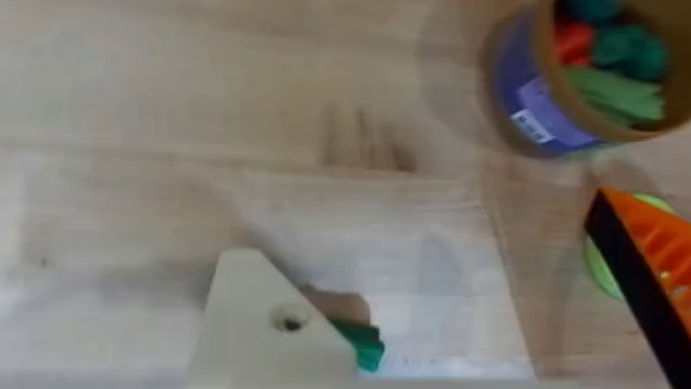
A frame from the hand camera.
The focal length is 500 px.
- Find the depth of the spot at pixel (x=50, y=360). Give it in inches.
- 12.6 inches
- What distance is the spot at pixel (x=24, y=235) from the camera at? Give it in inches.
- 13.2 inches
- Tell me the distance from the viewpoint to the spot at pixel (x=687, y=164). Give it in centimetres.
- 48.5 centimetres
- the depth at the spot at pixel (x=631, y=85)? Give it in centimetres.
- 38.6 centimetres
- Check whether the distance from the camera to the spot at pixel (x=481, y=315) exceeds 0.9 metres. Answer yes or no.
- no
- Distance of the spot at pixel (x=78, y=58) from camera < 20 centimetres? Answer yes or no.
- no
